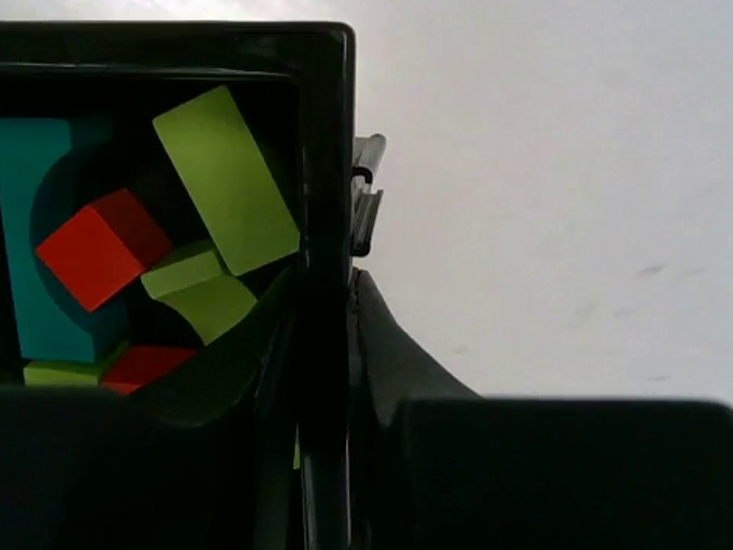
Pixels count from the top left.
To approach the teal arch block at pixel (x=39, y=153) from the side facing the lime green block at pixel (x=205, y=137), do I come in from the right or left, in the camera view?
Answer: right
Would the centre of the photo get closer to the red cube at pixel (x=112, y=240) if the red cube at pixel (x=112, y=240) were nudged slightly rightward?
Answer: yes
